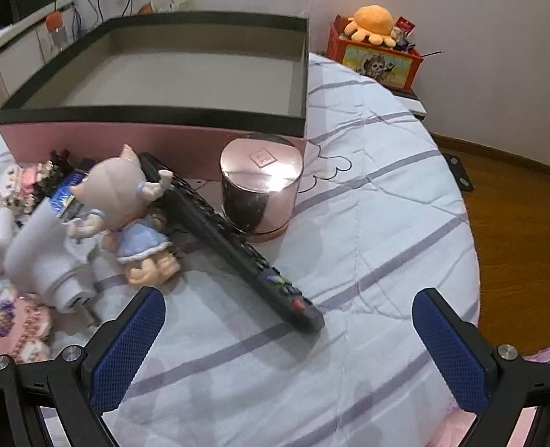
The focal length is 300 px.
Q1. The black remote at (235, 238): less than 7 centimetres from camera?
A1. no

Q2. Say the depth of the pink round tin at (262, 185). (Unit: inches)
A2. 5.9 inches or so.

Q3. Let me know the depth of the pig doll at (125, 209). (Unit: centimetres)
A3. It's roughly 14.4 centimetres from the lens.

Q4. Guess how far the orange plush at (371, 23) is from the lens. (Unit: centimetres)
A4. Close to 80.4 centimetres.

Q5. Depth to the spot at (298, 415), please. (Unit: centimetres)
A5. I'd estimate 12.4 centimetres.

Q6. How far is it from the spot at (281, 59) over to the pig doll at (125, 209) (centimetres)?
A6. Around 28.7 centimetres, point to point.

